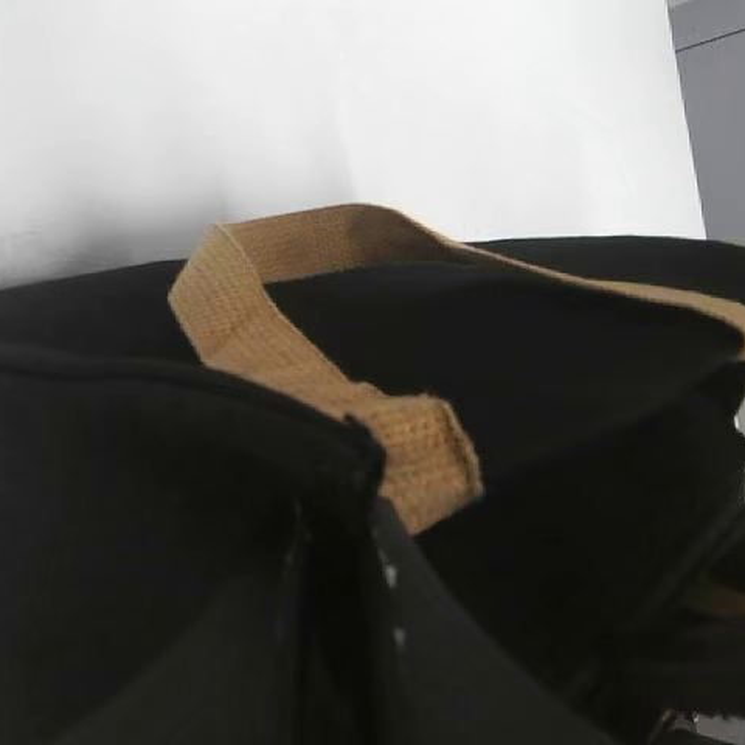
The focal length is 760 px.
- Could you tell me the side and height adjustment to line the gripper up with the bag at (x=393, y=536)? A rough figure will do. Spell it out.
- one centimetre right, two centimetres up
